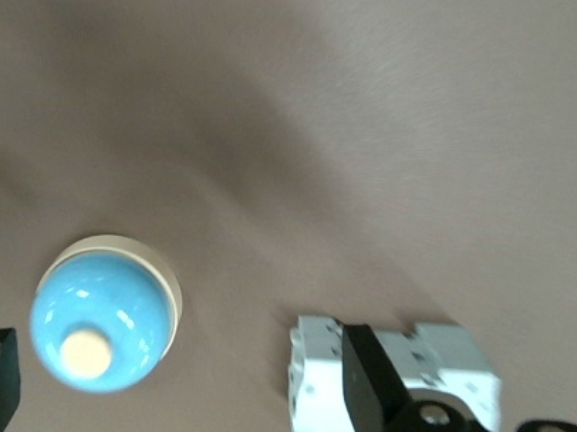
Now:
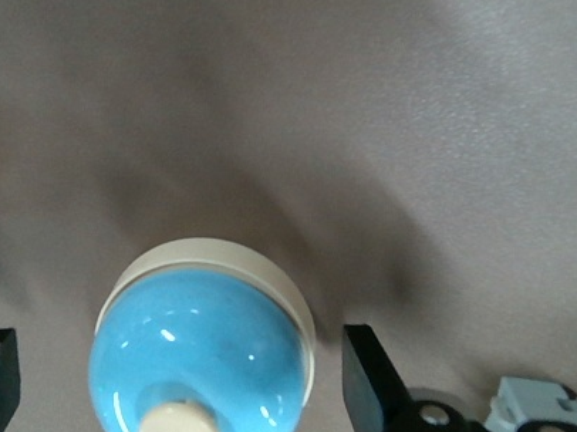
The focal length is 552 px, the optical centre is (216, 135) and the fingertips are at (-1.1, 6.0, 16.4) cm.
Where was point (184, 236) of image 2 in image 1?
[96, 234]
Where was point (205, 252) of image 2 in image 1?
[108, 243]
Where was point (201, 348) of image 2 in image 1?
[102, 300]
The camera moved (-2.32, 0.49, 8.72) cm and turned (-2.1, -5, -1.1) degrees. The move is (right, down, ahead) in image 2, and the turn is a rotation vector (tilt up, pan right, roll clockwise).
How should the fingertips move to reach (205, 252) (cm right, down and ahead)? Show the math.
Match in image 1: (108, 243)
Lens distortion: small
With the camera's turn undone = (108, 243) rotated by (2.1, 5, 1.1) degrees = (156, 219)
Disparity in x = 156 − 205 = -49 px
Pixels from centre = 156 − 216 = -60 px
Depth = (focal length × move right − pixels from centre × move ahead) ÷ disparity = (552 × (-2.32) − (-60) × 8.72) ÷ (-49) = (-1280.64 − (-523.2)) ÷ (-49) = -757.44 ÷ (-49) = 15.5 cm
Right of the camera = (x − centre x) × depth ÷ focal length = (205 − 216) × 15.5 ÷ 552 = -0.3 cm
Down from the camera = (y − centre y) × depth ÷ focal length = (252 − 135) × 15.5 ÷ 552 = 3.3 cm
Offset = (right, down, depth) − fingertips = (-0.3, 3.3, 15.5) − (-1.1, 6.0, 16.4) = (0.8, -2.7, -0.9) cm
Between the fingers? no
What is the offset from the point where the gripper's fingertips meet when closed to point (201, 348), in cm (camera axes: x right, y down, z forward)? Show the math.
Match in image 1: (102, 300)
Lens distortion: small
With the camera's turn undone = (102, 300) rotated by (2.1, 5, 1.1) degrees = (149, 274)
Disparity in y = 274 − 348 = -74 px
Pixels from centre = 274 − 135 = 139 px
Depth = (focal length × move down − pixels from centre × move ahead) ÷ disparity = (552 × 0.49 − 139 × 8.72) ÷ (-74) = (270.48 − 1212.08) ÷ (-74) = -941.6 ÷ (-74) = 12.7 cm
Right of the camera = (x − centre x) × depth ÷ focal length = (201 − 216) × 12.7 ÷ 552 = -0.3 cm
Down from the camera = (y − centre y) × depth ÷ focal length = (348 − 135) × 12.7 ÷ 552 = 4.9 cm
Offset = (right, down, depth) − fingertips = (-0.3, 4.9, 12.7) − (-1.1, 6.0, 16.4) = (0.8, -1.1, -3.7) cm
Between the fingers? maybe
